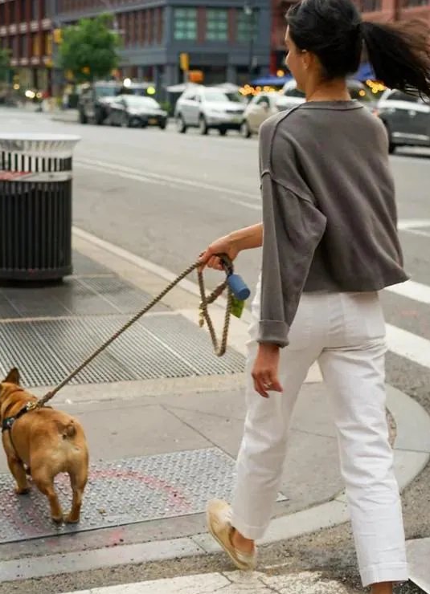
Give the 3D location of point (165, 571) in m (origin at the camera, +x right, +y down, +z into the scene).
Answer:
(-0.17, 0.98, 3.98)

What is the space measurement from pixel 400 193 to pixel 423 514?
13.6 metres

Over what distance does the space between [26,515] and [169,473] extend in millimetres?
748

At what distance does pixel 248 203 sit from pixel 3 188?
791 cm

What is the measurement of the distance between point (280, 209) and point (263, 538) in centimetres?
159

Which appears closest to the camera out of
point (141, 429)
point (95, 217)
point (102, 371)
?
point (141, 429)

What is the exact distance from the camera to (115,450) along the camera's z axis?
5.27 meters

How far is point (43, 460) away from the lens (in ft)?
13.9

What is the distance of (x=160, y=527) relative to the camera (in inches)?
173

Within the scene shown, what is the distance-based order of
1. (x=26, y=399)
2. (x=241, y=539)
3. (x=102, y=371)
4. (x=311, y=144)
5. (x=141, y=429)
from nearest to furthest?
1. (x=311, y=144)
2. (x=241, y=539)
3. (x=26, y=399)
4. (x=141, y=429)
5. (x=102, y=371)

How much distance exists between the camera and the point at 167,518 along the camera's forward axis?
4489mm

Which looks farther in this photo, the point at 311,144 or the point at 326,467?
the point at 326,467

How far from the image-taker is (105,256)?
431 inches

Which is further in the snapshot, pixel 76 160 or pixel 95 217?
pixel 76 160

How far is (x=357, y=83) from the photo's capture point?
26.6 metres

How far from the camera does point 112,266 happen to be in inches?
405

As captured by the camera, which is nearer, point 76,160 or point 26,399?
point 26,399

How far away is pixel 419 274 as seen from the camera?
10482 millimetres

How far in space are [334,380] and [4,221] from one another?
5.56 m

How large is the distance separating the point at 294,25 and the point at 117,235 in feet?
32.4

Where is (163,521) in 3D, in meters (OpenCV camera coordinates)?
(-0.21, 0.90, 4.46)

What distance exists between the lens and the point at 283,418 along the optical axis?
3.58 metres

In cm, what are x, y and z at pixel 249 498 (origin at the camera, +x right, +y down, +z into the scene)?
(12, 67, 374)
